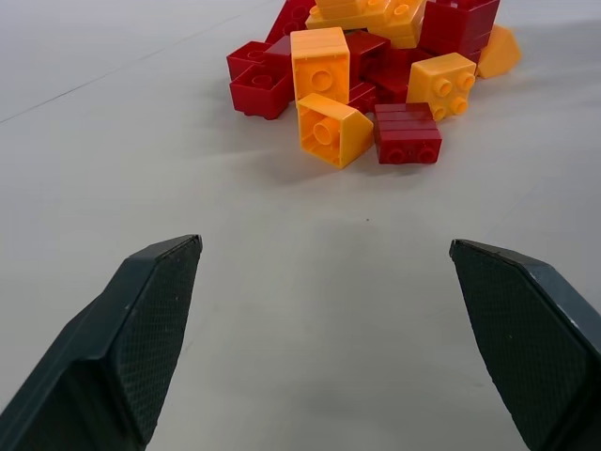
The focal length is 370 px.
How far from the camera would you say the spot at (141, 302) is?
[A] 64 mm
[B] 135 mm

A

What's nearer the camera in this picture, the spot at (284, 417) or the spot at (363, 198)?
[A] the spot at (284, 417)
[B] the spot at (363, 198)

A

Could you check which is nearer to the camera, the spot at (412, 181) or the spot at (234, 365)?
[A] the spot at (234, 365)
[B] the spot at (412, 181)

A

is the spot at (87, 106) more distant from the lens than the spot at (297, 237)
[A] Yes
[B] No

A

Work out how far the spot at (87, 106) is from the spot at (234, 365).
[A] 75 mm
[B] 132 mm
[C] 408 mm
[D] 232 mm

D

How far off is the spot at (412, 181) from the spot at (141, 302)?
[A] 303 mm
[B] 139 mm
[C] 661 mm

B

